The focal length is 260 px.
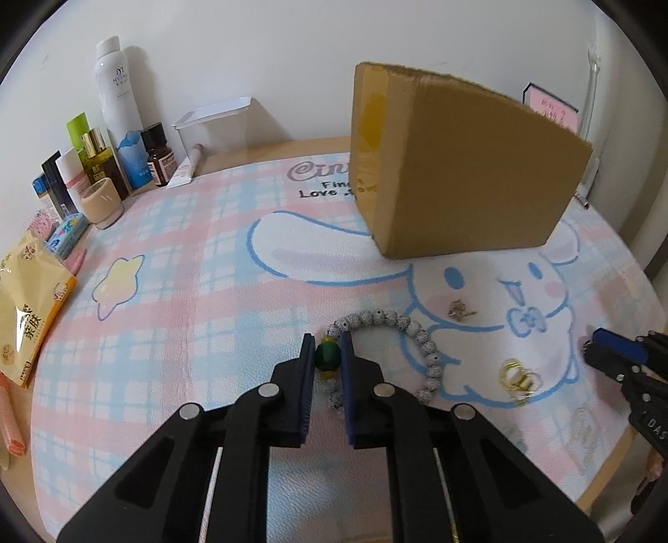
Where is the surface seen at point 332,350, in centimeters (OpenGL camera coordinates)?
(0.1, -3.3, -11.9)

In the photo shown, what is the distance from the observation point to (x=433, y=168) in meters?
0.114

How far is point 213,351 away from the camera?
0.128 meters

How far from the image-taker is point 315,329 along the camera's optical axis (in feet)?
0.454

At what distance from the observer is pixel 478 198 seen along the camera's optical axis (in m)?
0.132

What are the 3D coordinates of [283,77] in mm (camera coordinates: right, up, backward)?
(-64, 275, -264)

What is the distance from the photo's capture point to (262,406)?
70mm

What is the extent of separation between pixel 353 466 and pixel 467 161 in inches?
6.29

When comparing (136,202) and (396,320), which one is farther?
(136,202)

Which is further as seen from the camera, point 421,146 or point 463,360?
point 463,360

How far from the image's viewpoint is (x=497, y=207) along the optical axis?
5.49 inches

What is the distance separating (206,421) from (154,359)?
8.7 centimetres

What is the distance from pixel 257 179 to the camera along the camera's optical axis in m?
0.244

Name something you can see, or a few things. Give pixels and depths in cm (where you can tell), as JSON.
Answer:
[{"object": "small charm", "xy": [459, 310], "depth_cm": 14.5}, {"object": "cardboard box", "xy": [459, 167], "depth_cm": 11.5}, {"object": "green bead", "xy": [327, 355], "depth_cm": 11.7}, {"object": "grey speckled bead bracelet", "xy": [411, 330]}]

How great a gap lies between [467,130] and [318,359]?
5.28 inches

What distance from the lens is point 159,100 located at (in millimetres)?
231

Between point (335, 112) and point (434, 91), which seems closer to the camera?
point (434, 91)

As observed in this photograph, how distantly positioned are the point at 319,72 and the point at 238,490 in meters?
0.402
